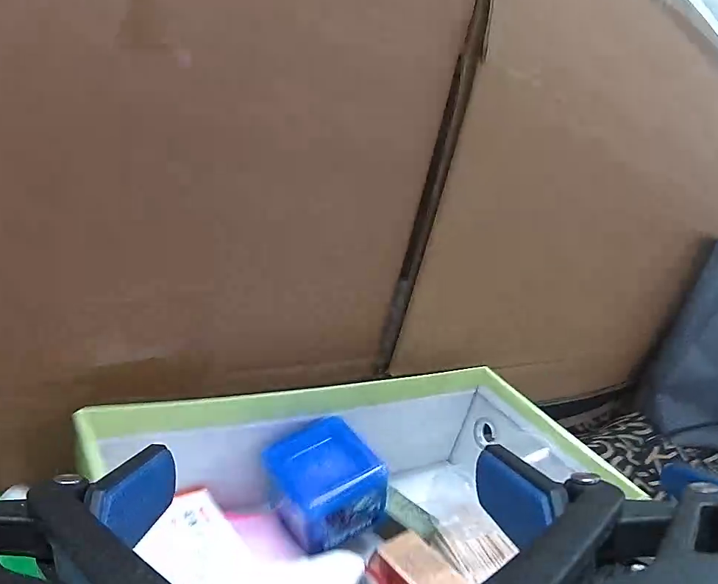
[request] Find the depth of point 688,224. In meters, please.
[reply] approximately 0.563 metres
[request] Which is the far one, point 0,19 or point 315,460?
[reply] point 315,460
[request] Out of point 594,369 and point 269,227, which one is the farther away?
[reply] point 594,369
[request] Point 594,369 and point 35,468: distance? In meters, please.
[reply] approximately 0.527 metres
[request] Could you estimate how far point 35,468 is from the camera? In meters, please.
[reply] approximately 0.253 metres
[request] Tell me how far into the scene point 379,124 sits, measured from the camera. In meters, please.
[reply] approximately 0.304 metres
